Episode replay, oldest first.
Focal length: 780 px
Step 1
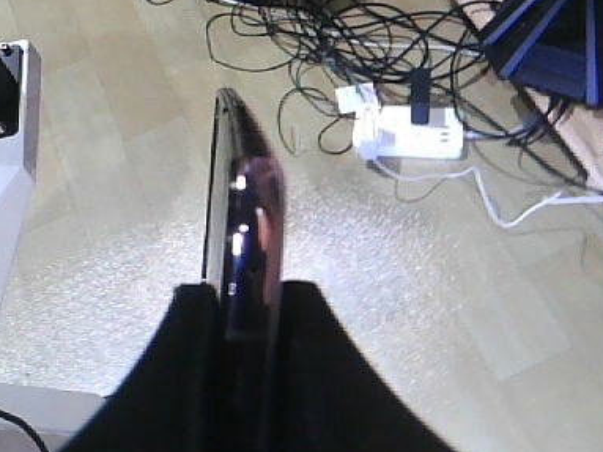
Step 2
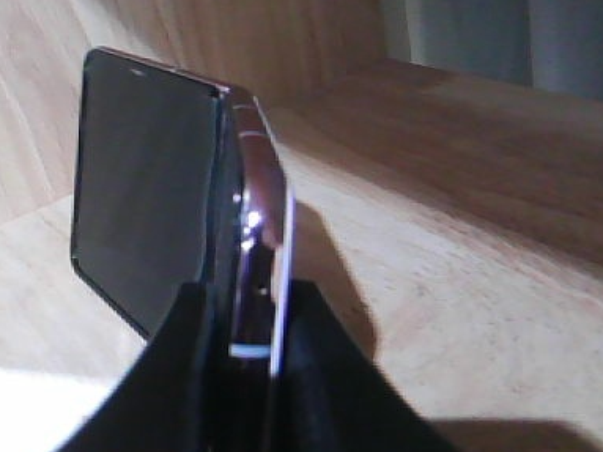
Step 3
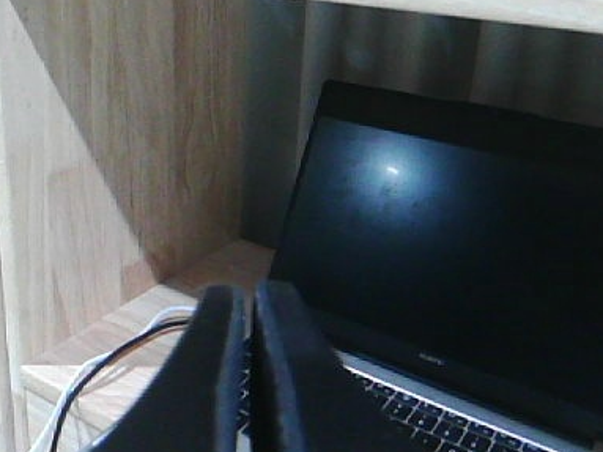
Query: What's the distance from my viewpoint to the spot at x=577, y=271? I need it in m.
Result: 0.57
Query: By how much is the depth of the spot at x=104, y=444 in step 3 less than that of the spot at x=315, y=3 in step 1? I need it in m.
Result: 1.44
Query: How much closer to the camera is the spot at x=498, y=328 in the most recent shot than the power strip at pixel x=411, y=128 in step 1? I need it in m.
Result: 0.73
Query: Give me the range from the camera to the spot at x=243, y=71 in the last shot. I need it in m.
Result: 0.79
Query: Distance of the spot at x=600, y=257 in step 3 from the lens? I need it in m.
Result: 0.56
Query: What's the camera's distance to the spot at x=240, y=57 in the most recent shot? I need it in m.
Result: 0.78
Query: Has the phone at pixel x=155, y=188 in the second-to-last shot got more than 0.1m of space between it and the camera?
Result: yes
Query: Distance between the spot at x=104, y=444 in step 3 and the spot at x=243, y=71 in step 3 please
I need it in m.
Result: 0.74
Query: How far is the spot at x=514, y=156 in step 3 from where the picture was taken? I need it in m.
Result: 0.60
